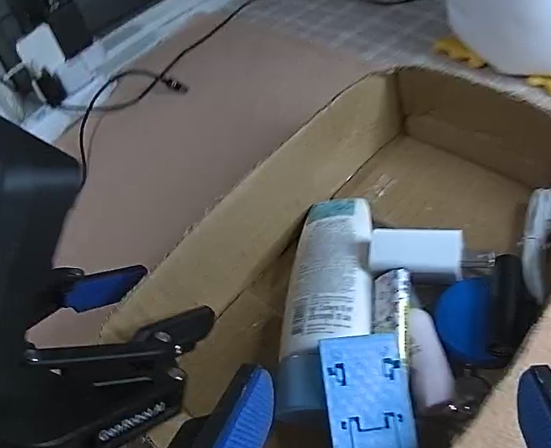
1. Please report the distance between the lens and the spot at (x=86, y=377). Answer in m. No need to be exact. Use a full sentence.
The distance between the lens and the spot at (x=86, y=377) is 0.17 metres.
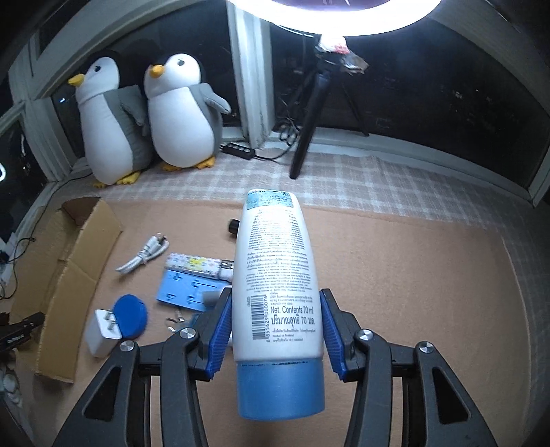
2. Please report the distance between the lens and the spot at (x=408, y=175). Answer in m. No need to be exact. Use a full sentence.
The distance between the lens and the spot at (x=408, y=175) is 0.31 metres.
